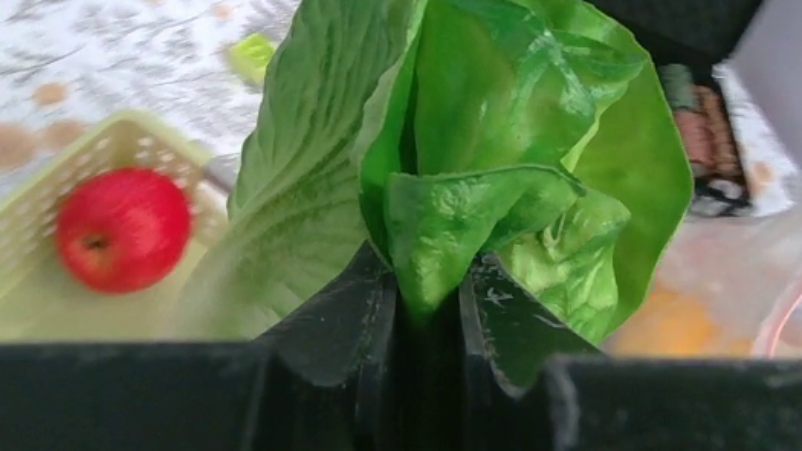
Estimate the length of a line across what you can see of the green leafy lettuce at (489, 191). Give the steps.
Physical size: about 10.8 cm
Edges: (264, 89), (653, 266)
Apparent size = sqrt((653 - 264)^2 + (266 - 89)^2) = 427 px
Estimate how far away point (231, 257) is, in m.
0.143
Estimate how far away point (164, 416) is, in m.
0.031
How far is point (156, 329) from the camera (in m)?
0.421
